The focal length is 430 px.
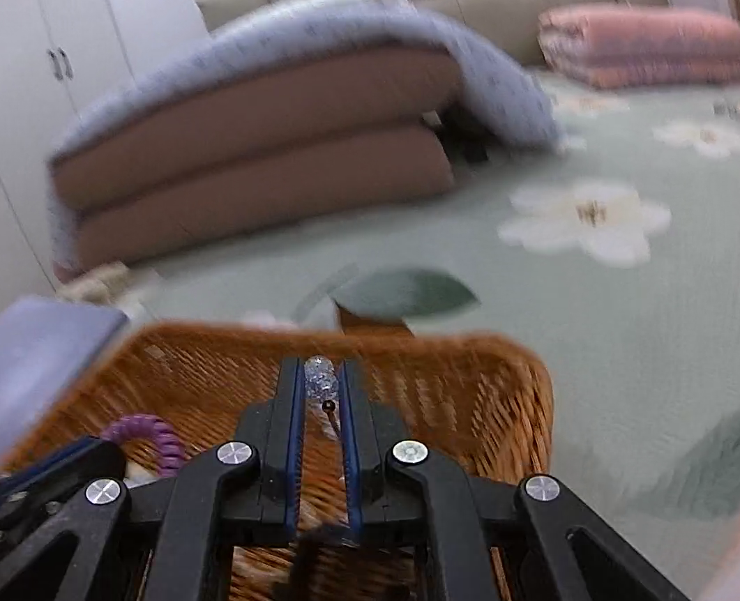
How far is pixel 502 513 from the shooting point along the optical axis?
7.1 cm

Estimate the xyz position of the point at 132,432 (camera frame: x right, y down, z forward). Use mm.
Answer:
(-95, 57, 151)

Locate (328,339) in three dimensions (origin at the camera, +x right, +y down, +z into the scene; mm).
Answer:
(-23, 22, 241)

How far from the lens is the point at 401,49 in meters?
0.473

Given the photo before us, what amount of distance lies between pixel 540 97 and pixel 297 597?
620 mm

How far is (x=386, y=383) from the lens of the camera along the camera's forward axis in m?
0.229

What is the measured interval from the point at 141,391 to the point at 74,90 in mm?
1632

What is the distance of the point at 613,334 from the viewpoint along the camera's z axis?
0.266 meters

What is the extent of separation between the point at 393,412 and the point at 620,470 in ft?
0.549

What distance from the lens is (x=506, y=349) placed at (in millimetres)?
201

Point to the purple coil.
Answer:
(148, 435)

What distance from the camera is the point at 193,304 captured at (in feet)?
1.498

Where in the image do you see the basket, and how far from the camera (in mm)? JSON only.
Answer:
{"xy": [462, 390], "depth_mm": 213}

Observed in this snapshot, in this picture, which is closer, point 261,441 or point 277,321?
point 261,441

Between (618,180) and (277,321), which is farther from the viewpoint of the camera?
(618,180)

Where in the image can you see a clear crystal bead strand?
(320, 382)

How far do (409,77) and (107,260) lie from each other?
52.9 cm

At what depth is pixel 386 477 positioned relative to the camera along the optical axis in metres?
0.080

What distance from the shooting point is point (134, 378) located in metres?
0.281

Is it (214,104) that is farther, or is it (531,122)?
(531,122)
